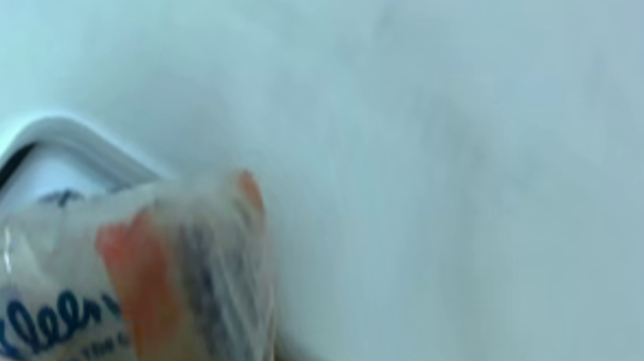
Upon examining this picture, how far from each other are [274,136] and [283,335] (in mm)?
110

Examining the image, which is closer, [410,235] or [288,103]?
[288,103]

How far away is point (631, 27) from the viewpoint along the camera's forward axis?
22.1cm

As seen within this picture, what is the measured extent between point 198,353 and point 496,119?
7.12 inches

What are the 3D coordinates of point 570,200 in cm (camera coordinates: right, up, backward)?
(8.2, -0.7, -25.9)

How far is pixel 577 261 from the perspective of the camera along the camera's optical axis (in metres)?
0.27

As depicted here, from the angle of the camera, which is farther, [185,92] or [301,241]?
[301,241]

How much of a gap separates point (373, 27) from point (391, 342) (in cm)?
14.7

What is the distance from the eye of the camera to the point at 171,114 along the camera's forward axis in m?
0.27

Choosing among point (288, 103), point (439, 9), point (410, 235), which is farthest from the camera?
point (410, 235)

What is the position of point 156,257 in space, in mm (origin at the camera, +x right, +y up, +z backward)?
(-20, -9, -84)

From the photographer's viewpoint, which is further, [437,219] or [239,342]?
[437,219]

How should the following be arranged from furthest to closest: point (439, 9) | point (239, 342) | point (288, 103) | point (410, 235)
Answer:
point (410, 235), point (288, 103), point (439, 9), point (239, 342)

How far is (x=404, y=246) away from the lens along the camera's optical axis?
11.26 inches

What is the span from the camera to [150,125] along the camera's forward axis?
0.908 ft

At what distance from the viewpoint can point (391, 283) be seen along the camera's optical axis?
29.8 centimetres

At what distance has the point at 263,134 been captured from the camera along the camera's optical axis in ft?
0.88

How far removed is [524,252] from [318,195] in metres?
0.08

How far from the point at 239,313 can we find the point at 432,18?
0.529 feet

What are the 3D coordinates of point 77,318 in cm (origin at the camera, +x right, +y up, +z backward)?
(-3.1, -1.8, -8.7)

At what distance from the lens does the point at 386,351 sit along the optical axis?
1.060 ft

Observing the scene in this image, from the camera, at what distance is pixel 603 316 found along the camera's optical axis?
285mm

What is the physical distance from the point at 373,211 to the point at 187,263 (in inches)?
7.74
